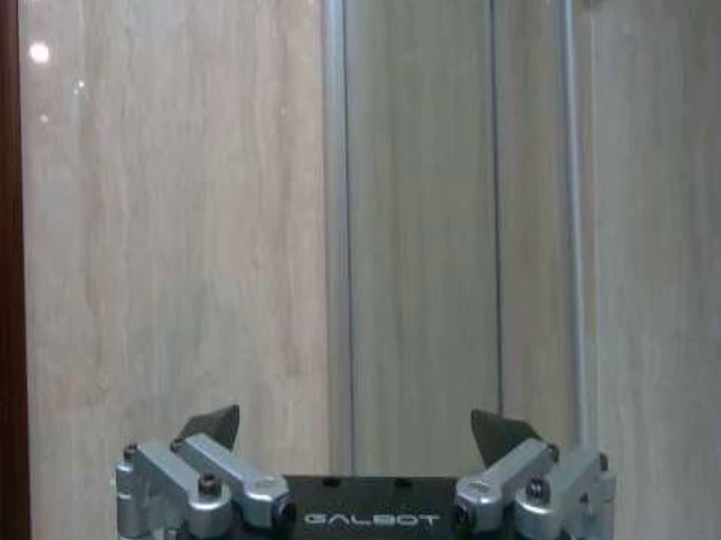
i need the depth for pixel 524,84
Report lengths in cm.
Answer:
62.1
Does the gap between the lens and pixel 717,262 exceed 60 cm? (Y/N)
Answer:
Y
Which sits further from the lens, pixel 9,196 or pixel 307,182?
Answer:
pixel 307,182
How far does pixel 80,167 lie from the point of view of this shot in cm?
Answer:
71.9
